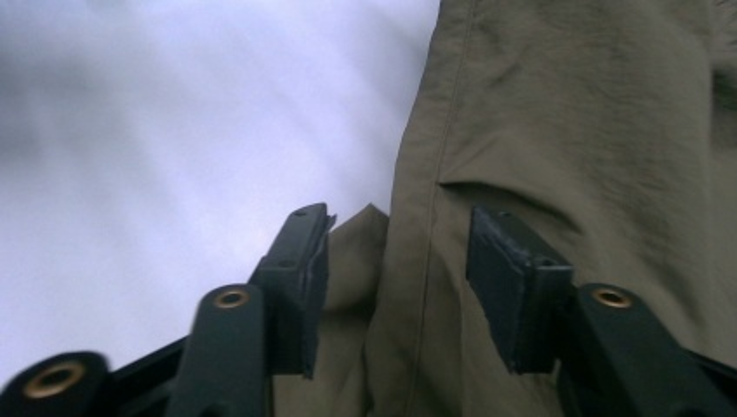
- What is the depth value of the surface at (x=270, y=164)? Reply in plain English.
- The camera is 19.7 centimeters from the surface at (x=270, y=164).
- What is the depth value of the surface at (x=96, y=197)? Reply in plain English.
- The camera is 19.0 centimeters from the surface at (x=96, y=197).
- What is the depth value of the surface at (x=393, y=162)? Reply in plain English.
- The camera is 19.6 centimeters from the surface at (x=393, y=162).
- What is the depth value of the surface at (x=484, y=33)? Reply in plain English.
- The camera is 18.2 centimeters from the surface at (x=484, y=33).
